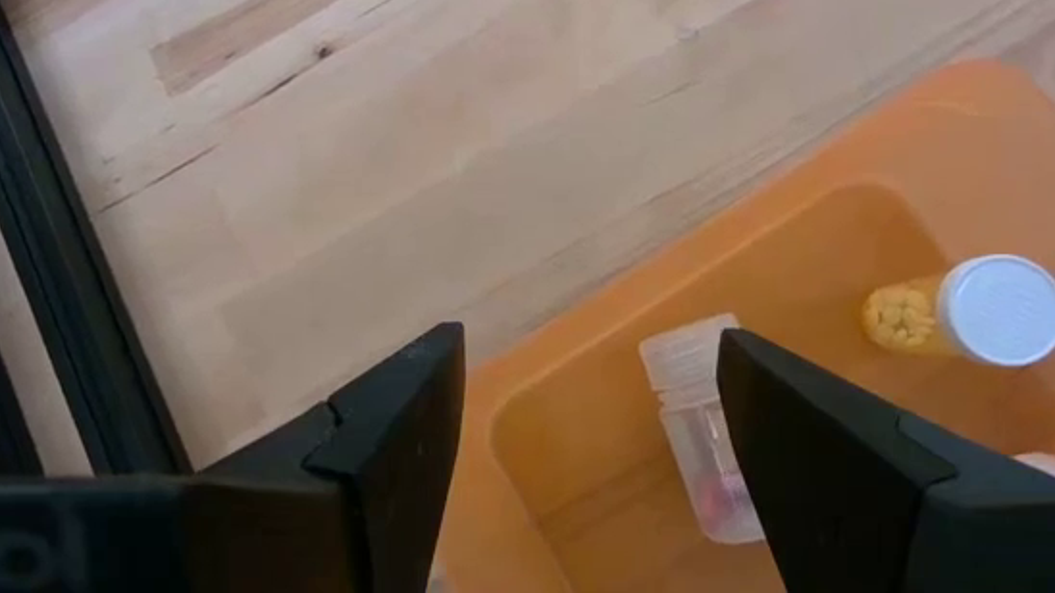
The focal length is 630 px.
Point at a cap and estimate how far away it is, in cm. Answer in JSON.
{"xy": [1003, 312], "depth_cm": 14.7}
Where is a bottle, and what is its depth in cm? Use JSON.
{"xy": [682, 351], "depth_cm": 19.1}
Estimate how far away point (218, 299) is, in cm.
23.5
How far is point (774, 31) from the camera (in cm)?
22.8
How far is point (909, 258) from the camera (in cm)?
21.1
